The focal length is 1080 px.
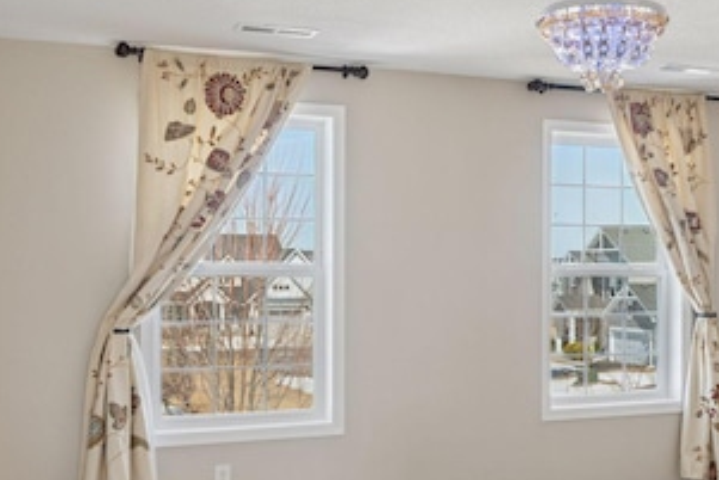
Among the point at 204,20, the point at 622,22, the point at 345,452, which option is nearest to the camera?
the point at 622,22

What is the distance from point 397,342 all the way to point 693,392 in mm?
1828

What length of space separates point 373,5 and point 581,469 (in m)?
2.98

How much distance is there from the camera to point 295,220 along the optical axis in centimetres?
559

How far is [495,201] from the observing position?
19.0 feet

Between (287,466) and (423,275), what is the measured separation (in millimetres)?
1196

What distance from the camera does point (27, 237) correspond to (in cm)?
507

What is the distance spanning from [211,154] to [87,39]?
0.73m

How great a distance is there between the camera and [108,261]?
520 cm

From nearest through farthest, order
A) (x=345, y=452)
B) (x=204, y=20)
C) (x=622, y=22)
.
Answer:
1. (x=622, y=22)
2. (x=204, y=20)
3. (x=345, y=452)

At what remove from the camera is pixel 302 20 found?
15.0 feet

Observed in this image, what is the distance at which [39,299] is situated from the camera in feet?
16.7

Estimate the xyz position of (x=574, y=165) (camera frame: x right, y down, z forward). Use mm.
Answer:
(1232, -425, 6114)

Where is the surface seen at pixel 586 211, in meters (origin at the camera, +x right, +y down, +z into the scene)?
(1.31, -0.17, 6.14)

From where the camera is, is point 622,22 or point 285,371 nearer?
point 622,22

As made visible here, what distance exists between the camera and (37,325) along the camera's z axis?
5090mm

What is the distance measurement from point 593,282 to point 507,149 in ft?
3.22

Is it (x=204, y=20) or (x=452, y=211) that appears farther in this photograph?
(x=452, y=211)

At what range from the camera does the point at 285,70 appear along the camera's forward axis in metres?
5.34

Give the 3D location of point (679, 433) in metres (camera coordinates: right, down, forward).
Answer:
(1.87, 1.13, 6.13)

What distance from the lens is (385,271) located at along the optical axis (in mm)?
5595

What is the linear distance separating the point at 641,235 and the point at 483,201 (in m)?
1.14

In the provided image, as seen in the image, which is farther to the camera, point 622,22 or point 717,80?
point 717,80
